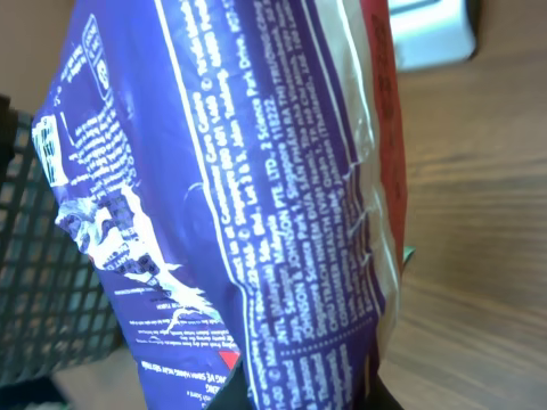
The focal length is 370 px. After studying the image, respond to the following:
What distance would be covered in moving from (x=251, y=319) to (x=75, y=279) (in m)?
0.579

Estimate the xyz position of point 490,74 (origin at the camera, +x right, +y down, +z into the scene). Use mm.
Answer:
(201, -121, 324)

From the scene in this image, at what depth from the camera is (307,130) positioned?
0.063 metres

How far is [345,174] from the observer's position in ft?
0.218

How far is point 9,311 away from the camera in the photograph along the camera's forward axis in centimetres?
51.3

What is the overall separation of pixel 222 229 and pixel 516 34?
37.1 centimetres

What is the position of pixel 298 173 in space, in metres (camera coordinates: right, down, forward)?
(0.004, -0.005, 0.063)

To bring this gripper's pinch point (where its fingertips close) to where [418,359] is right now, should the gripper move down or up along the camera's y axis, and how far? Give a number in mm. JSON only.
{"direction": "down", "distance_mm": 105}

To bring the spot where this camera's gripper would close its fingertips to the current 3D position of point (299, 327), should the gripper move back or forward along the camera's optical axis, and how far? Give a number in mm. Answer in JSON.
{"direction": "back", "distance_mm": 32}

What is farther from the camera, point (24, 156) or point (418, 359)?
point (24, 156)

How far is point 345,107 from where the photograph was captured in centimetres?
6.7

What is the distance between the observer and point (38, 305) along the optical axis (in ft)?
1.759

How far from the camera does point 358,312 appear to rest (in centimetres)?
6.6

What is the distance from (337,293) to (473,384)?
30.0cm

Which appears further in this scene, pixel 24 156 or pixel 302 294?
pixel 24 156

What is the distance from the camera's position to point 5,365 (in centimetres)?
52.6

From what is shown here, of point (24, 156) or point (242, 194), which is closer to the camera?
point (242, 194)

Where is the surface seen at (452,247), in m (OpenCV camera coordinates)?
(0.161, 0.038, 0.319)

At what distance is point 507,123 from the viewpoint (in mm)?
305

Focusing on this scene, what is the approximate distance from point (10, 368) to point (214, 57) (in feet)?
2.081

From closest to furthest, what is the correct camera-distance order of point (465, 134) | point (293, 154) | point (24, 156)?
point (293, 154), point (465, 134), point (24, 156)

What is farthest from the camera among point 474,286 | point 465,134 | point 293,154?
point 465,134

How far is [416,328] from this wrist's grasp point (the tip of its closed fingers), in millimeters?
276

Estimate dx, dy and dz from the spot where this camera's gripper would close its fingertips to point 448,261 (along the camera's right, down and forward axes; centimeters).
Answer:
(14.9, 1.6, 22.5)

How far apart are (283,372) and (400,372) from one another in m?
0.317

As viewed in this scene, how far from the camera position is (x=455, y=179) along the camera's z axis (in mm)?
329
